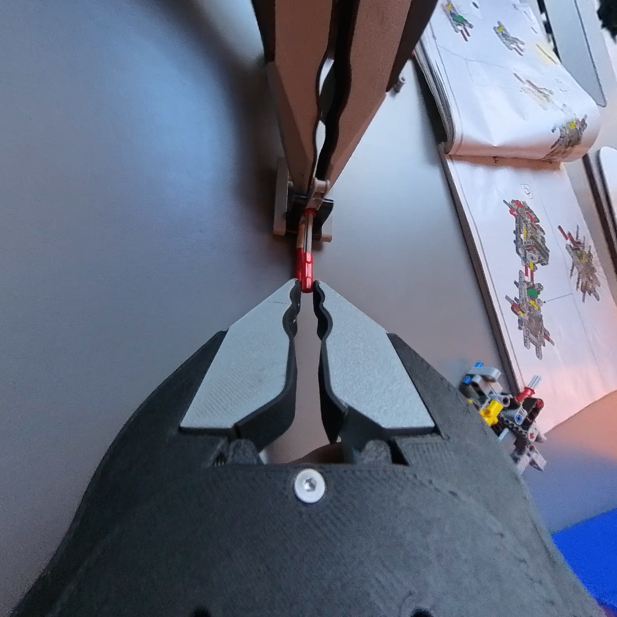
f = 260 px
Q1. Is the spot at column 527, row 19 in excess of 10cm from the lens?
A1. Yes.

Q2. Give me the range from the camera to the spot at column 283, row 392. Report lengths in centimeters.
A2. 7.2cm.

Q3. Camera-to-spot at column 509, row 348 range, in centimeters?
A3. 22.1cm.

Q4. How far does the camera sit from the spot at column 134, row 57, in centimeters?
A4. 16.0cm.

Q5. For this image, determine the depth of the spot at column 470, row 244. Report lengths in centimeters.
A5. 23.3cm.

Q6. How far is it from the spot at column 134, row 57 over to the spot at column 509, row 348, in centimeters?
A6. 34.4cm.

